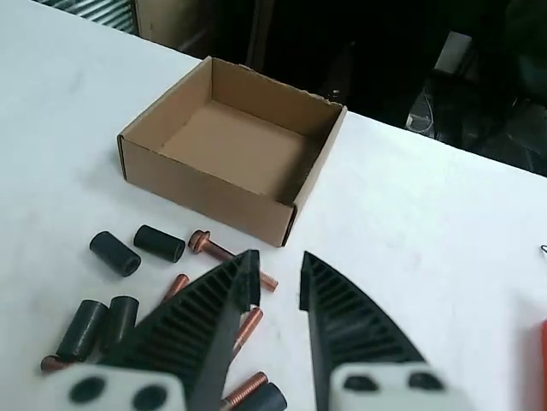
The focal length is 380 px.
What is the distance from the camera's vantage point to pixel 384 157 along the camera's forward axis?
41.9 centimetres

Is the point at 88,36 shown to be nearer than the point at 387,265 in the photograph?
No

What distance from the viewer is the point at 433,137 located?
5.174ft

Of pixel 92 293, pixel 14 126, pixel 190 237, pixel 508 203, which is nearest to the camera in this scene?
pixel 92 293

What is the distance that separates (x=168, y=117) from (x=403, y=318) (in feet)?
0.864

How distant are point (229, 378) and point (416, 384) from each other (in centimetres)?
19.5

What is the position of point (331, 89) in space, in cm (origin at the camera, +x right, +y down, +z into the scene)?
(12.8, -29.7, 98.6)

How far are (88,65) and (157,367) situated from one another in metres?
0.439

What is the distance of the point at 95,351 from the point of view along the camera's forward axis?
239mm

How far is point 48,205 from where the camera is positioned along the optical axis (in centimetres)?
30.3

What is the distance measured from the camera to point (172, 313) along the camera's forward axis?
9.9 centimetres

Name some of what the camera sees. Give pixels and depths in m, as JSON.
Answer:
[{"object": "box", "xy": [205, 193], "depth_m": 0.301}, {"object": "bolts", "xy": [214, 247], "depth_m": 0.296}, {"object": "sleeves", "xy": [114, 253], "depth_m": 0.270}]

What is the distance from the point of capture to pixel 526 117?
1.788 m

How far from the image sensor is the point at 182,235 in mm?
308

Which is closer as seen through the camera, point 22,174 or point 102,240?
point 102,240

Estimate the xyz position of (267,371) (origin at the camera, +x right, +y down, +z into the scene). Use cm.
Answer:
(-0.9, 10.8, 25.2)

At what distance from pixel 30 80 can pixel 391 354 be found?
0.450 m

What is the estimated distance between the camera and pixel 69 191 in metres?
0.316
